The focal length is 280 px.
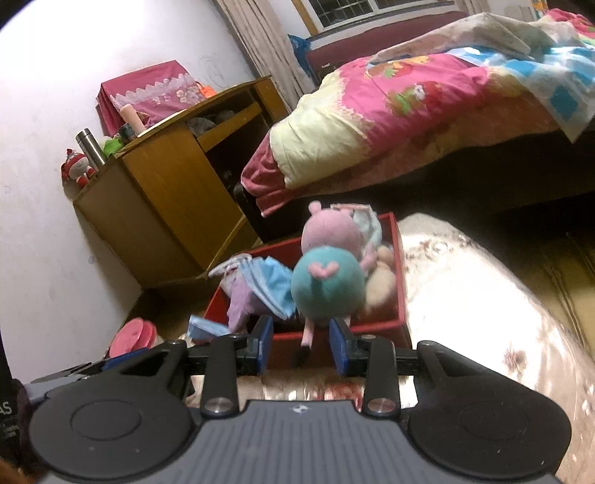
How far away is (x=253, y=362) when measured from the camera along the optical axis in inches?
3.45

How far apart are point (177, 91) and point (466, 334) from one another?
67.54 inches

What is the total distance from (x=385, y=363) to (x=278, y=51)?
2872 mm

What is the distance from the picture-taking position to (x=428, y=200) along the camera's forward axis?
0.501 m

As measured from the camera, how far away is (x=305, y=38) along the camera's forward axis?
2.155m

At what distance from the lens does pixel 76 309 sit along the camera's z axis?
813mm

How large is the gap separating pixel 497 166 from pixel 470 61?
21.7 centimetres

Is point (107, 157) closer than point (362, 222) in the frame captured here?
No

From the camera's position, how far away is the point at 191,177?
0.908m

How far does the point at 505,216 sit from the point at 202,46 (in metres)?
2.429

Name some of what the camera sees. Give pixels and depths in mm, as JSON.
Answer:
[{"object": "plush", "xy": [327, 286], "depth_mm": 250}, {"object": "box", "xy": [372, 328], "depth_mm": 248}]

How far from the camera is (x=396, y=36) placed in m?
1.797

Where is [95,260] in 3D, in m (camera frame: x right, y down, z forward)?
(-0.846, 0.008, 0.924)

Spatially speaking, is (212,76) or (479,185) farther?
(212,76)

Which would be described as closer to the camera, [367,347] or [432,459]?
[432,459]

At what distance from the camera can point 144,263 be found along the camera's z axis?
3.248 feet

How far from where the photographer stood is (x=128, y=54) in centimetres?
106.5

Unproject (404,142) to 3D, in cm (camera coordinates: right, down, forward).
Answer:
(18.5, -20.4, 43.5)
